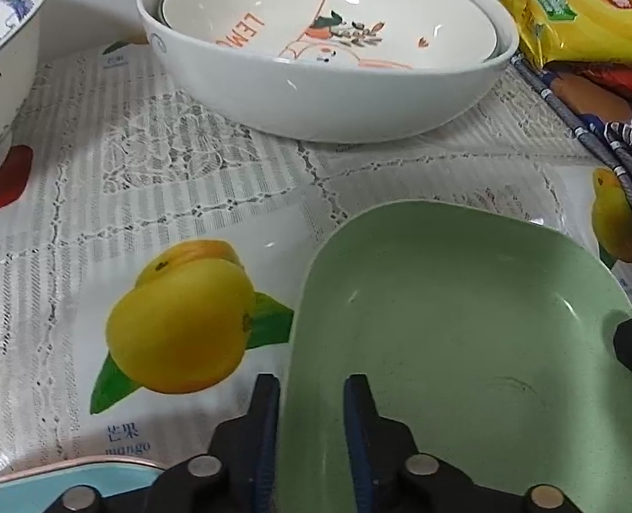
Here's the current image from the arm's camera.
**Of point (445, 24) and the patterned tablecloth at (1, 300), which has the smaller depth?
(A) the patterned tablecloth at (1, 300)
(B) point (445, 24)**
A

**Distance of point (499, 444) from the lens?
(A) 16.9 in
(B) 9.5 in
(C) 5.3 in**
C

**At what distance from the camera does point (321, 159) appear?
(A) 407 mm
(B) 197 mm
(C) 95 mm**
B

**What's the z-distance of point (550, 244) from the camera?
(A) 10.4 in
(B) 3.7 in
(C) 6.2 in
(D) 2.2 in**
C

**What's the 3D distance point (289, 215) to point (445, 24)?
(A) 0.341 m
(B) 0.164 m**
B

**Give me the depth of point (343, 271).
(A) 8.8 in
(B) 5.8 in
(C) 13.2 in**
B

